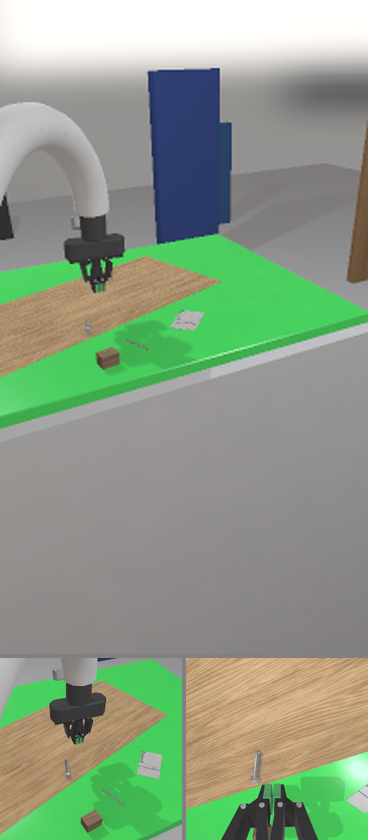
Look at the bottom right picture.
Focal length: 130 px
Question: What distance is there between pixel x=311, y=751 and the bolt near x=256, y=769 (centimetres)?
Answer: In the real scene, pixel x=311, y=751 and the bolt near x=256, y=769 are separated by 8.9cm, point to point.

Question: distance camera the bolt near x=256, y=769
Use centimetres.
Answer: The image puts the bolt near x=256, y=769 at a depth of 20.2cm.

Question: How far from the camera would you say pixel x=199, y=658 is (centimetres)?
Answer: Along the camera's viewing axis, pixel x=199, y=658 is 15.3cm out.

